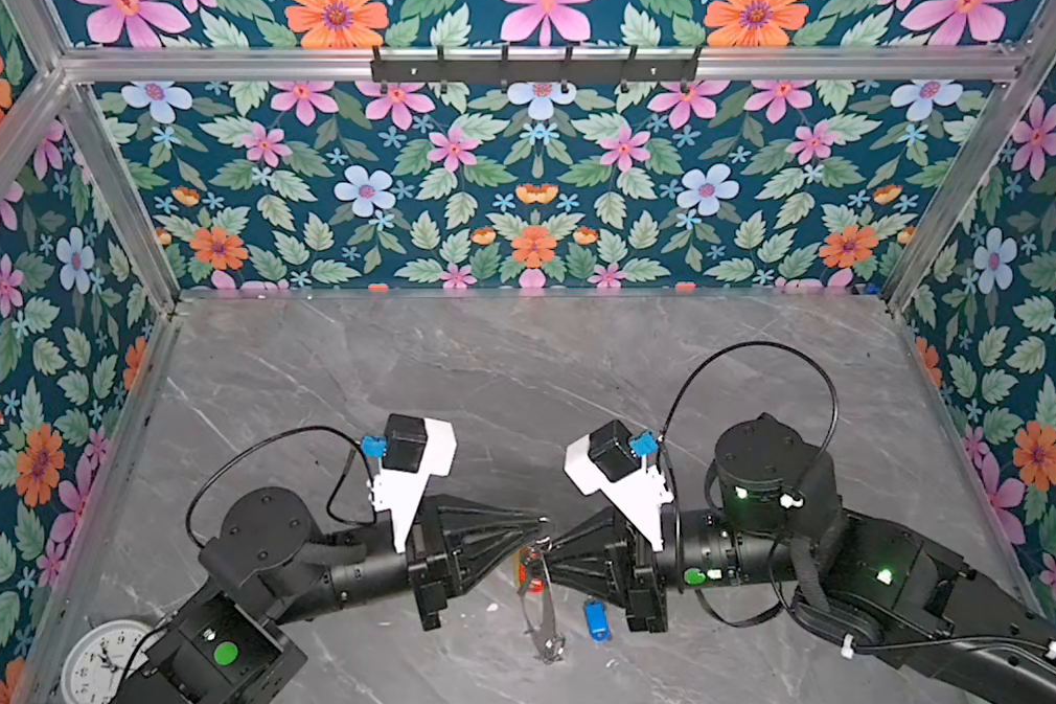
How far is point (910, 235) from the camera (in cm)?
118.7
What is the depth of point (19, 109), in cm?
88.4
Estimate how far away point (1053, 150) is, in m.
0.94
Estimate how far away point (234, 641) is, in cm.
52.0
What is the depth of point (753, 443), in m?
0.51
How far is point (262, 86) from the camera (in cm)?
98.6
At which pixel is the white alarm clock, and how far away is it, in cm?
(106, 655), 83.6 cm
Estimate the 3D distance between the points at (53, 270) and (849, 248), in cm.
114.8
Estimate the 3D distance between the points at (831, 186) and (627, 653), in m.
0.73
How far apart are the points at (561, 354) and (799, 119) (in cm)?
45.8
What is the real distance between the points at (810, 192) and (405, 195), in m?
0.60
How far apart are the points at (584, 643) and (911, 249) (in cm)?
79.6
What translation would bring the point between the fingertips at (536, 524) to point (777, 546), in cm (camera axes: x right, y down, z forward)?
15.5, -0.1, -7.5
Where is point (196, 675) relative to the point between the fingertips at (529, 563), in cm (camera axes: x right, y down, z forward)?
-22.4, 4.8, -9.9
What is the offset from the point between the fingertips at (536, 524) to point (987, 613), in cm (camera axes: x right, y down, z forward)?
26.9, 3.0, -11.4
